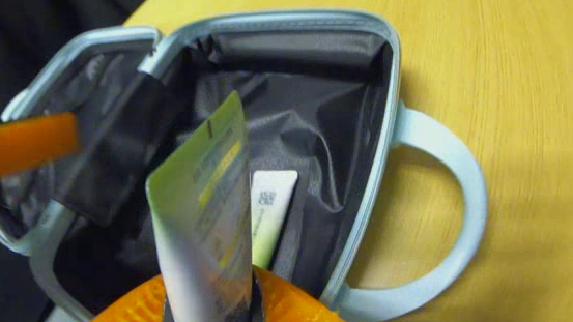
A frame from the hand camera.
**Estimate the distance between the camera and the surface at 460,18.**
32.1 centimeters

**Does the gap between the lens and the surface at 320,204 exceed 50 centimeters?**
No

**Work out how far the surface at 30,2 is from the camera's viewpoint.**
57.9 centimeters

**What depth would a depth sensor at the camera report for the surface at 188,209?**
8.1 centimeters

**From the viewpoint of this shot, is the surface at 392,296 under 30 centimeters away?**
Yes

